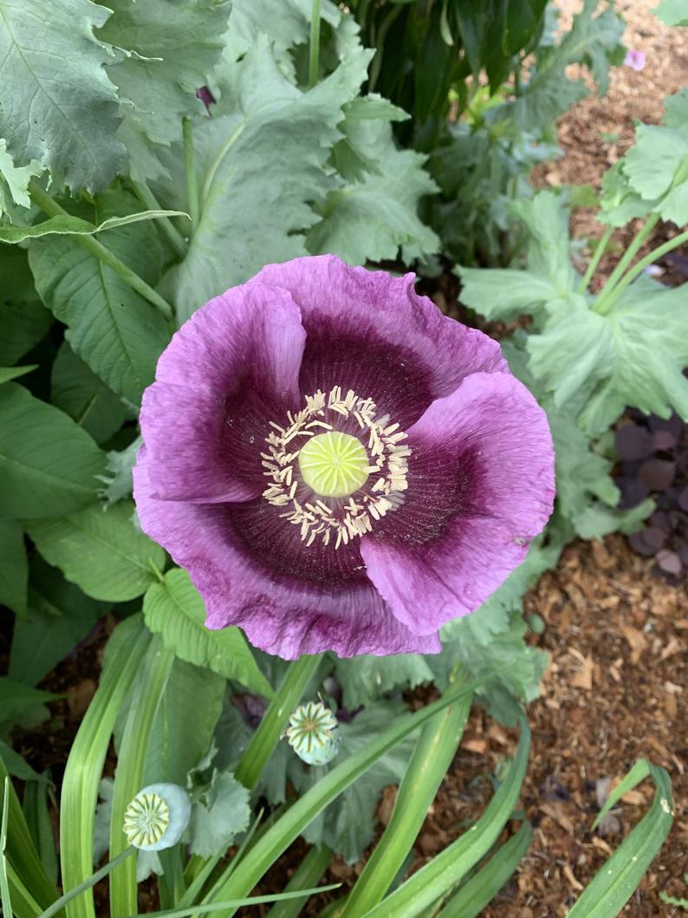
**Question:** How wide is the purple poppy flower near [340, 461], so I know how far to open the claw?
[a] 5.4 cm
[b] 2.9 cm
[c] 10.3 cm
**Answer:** [c] 10.3 cm

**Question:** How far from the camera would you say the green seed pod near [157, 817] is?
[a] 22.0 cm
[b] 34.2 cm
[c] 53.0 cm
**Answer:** [b] 34.2 cm

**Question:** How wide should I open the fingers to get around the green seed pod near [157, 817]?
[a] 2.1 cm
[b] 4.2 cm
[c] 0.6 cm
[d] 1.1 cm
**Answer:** [a] 2.1 cm

